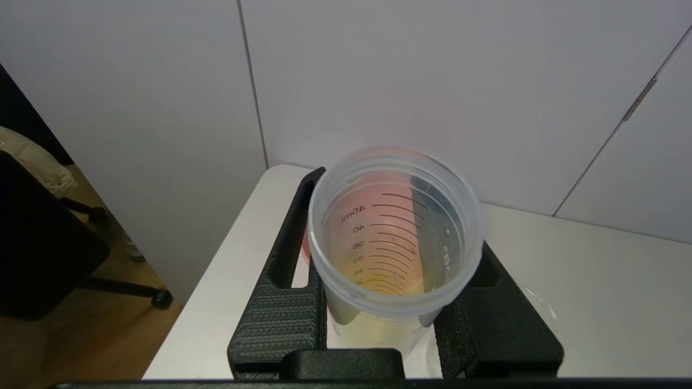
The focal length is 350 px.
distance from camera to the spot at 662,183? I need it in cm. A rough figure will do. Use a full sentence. From the lens, the spot at 662,183 is about 38cm away.
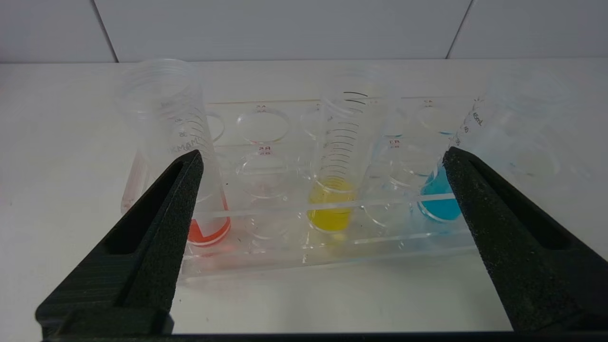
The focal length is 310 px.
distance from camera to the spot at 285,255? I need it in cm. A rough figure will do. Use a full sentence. From the lens, the spot at 285,255 is about 20cm away.
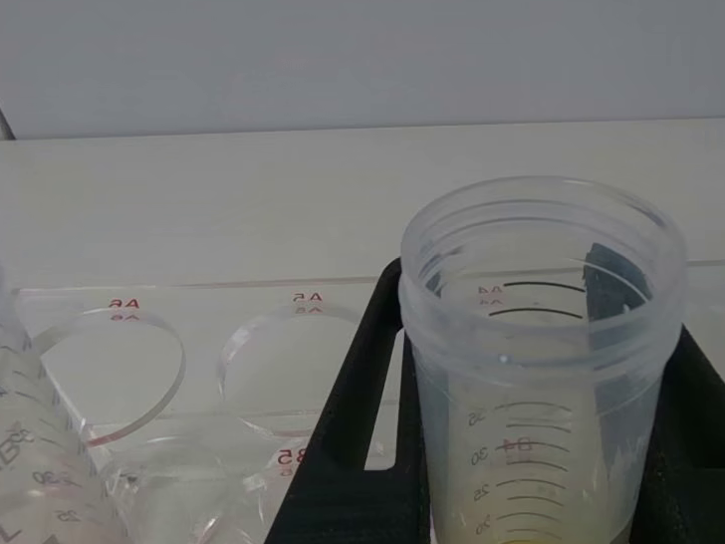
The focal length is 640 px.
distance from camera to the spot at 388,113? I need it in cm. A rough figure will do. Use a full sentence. From the lens, the spot at 388,113 is about 35cm away.
